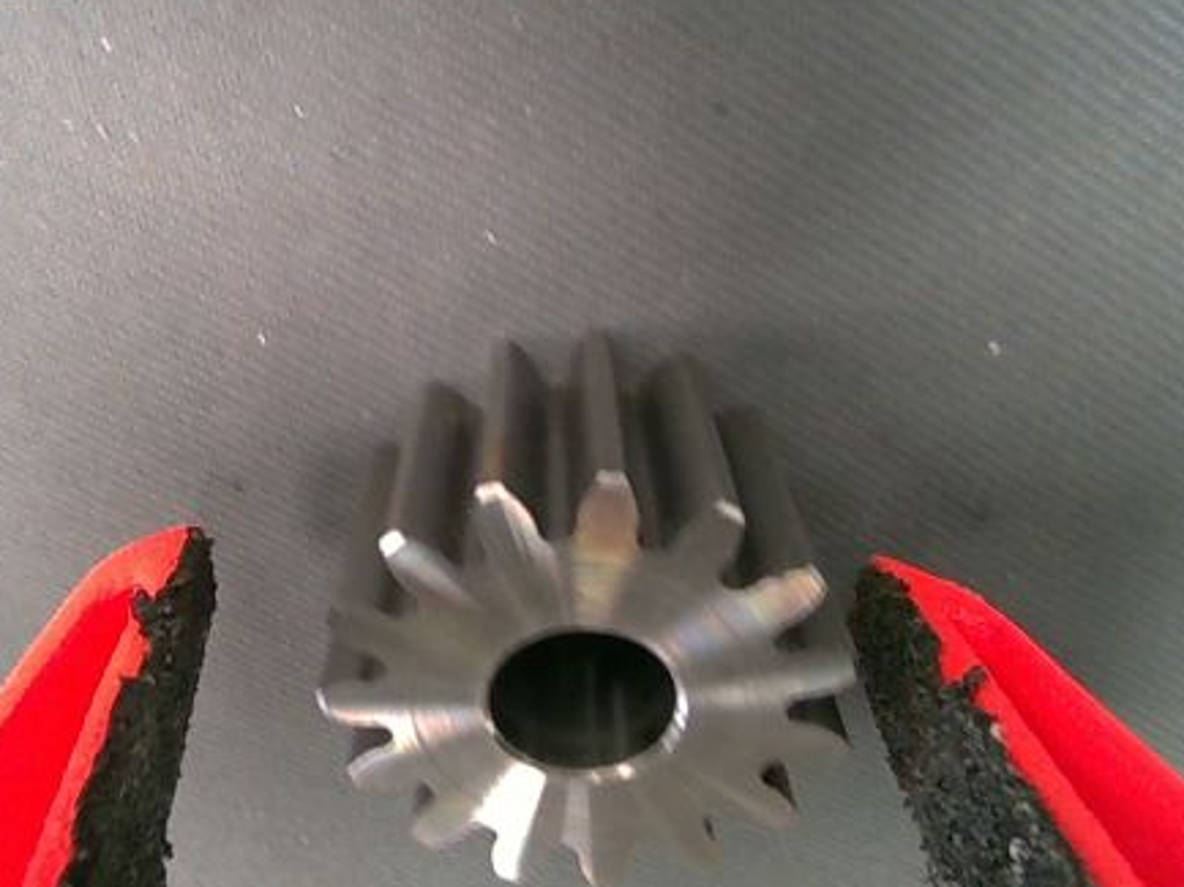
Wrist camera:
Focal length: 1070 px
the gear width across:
3.9 cm.
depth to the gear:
8.7 cm.
